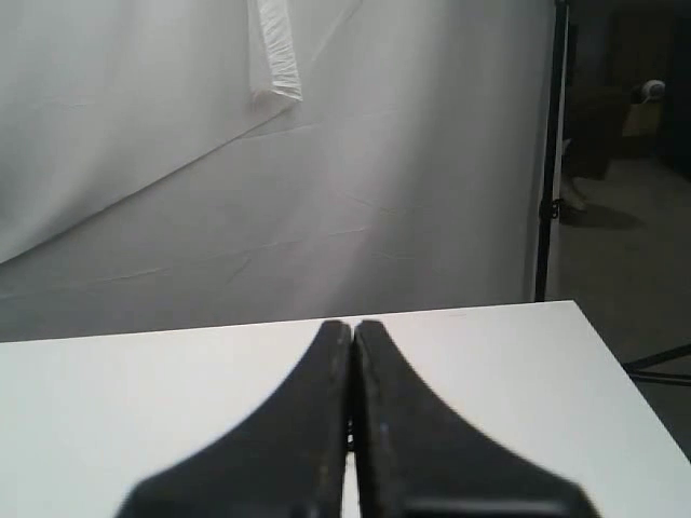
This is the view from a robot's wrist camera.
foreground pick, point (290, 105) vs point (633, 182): point (290, 105)
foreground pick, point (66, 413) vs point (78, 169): point (66, 413)
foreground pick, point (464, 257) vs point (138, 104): point (138, 104)
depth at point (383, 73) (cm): 100
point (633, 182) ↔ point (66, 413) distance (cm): 279
